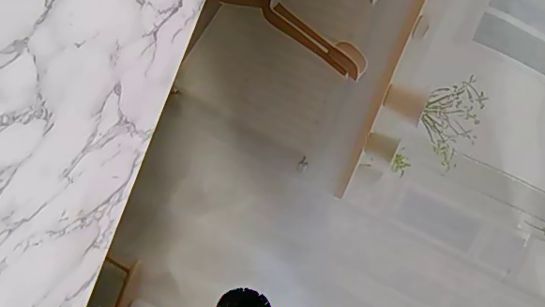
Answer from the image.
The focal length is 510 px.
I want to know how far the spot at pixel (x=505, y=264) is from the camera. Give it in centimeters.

Roughly 52.6 cm.

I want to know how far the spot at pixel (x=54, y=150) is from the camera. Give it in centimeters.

Roughly 39.0 cm.

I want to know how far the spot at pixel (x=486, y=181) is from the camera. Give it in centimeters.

Roughly 54.3 cm.

